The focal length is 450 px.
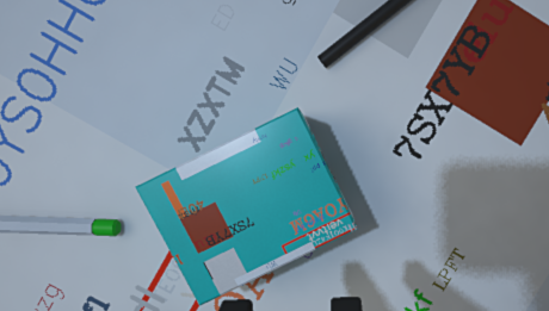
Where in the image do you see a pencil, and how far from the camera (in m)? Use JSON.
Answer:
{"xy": [8, 224], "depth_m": 0.221}

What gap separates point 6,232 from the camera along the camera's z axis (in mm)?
229

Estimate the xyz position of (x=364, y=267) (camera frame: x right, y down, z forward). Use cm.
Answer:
(4.4, 5.5, 20.8)

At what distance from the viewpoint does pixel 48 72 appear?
0.23 meters

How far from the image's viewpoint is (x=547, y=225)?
0.644ft

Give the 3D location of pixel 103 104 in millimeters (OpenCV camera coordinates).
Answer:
(-76, -22, 222)

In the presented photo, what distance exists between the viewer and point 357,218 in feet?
0.68

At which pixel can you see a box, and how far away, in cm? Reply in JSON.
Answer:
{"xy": [247, 206], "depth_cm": 17.1}

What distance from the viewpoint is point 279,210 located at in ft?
0.56

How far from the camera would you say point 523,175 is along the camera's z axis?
19.8 cm

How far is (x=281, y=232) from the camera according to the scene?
170 millimetres

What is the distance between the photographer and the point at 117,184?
0.22 meters
